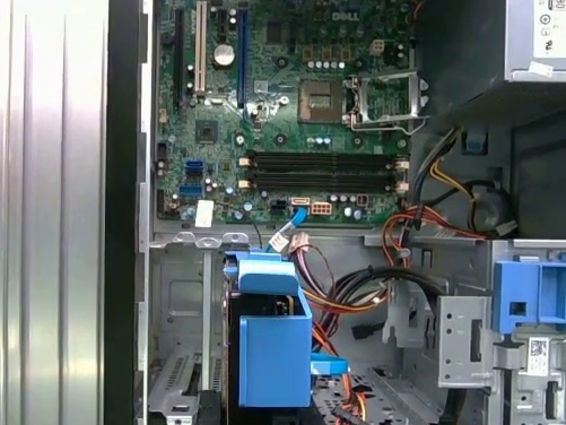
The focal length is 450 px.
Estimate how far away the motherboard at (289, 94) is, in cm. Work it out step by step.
True span ≈ 24.4 cm
Edges: (159, 91), (414, 98)
Apparent span = √((414 − 159)² + (98 − 91)²) = 255 px
Depth = focal length × true span ÷ apparent span = 450 × 24.4 ÷ 255 = 43.1 cm
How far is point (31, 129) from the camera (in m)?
0.455
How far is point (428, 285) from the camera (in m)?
0.353
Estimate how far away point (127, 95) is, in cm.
27.7
